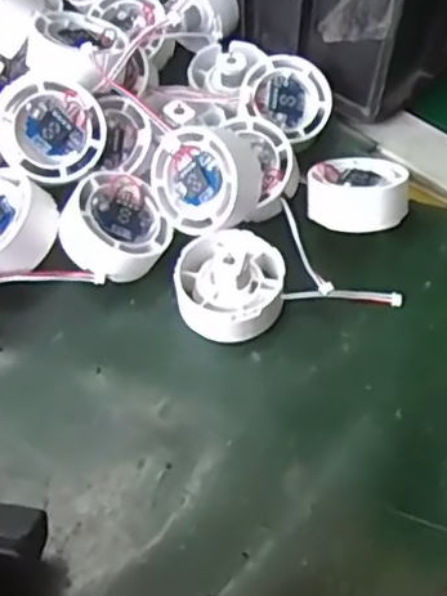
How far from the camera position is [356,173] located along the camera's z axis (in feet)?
1.335

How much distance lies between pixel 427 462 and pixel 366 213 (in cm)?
12.8

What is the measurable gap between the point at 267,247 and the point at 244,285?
0.030m

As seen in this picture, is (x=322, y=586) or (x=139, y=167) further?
(x=139, y=167)

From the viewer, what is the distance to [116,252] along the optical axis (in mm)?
374

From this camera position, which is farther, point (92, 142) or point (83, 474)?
point (92, 142)

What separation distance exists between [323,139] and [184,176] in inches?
4.42

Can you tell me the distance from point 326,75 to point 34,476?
0.935 ft

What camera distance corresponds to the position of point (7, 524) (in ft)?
0.923

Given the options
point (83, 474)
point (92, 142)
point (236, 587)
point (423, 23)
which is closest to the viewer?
point (236, 587)

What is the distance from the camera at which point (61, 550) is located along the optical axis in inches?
12.55

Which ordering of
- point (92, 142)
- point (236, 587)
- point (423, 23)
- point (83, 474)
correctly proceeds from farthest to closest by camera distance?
point (423, 23) > point (92, 142) > point (83, 474) > point (236, 587)

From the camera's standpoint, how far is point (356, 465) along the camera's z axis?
0.338 meters

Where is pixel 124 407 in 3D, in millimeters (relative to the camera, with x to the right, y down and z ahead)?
(-46, 51, 358)

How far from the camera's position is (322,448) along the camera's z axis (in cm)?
34.2

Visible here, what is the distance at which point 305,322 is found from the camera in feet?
1.275

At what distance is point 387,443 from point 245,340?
0.084 m

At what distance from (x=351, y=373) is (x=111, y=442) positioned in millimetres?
117

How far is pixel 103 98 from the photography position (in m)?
0.408

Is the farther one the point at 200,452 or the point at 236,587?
the point at 200,452

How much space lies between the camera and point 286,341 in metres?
0.382

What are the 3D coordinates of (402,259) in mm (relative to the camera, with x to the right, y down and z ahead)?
(99, -21, 412)

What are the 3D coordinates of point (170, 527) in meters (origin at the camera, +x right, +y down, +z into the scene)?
(-0.022, 0.095, 0.321)
